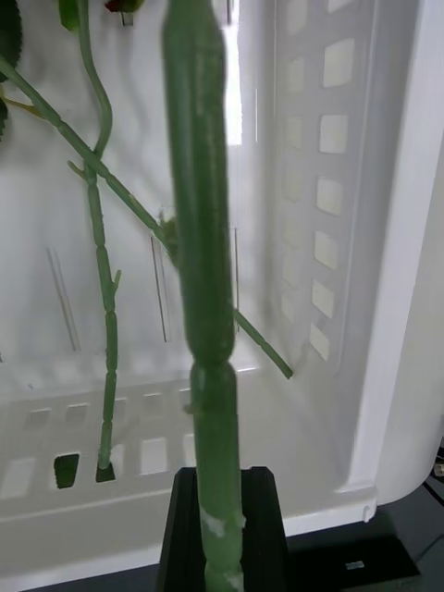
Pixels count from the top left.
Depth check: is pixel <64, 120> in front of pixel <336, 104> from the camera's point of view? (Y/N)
N
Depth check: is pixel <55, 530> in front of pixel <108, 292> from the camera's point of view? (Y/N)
Y
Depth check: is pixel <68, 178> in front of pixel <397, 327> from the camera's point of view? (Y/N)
N
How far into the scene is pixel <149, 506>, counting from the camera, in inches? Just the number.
7.3
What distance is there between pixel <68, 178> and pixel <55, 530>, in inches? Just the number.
7.1
